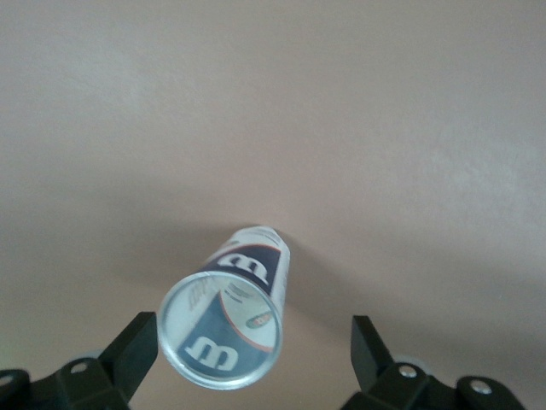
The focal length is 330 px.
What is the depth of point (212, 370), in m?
0.219
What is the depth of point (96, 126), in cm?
40.3
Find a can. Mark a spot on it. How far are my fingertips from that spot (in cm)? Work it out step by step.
Where the fingertips would meet: at (254, 333), depth ~ 16.4 cm
Can: at (203, 345), depth ~ 23.3 cm
Ahead = object depth - fingertip depth = 23.3 - 16.4 = 6.9 cm
Right of the fingertips ~ -4.1 cm
Down from the fingertips ~ 3.5 cm
Distance = sqrt(ahead**2 + right**2 + down**2) = sqrt(6.9**2 + (-4.1)**2 + 3.5**2) = 8.8 cm
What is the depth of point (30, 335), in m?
0.440
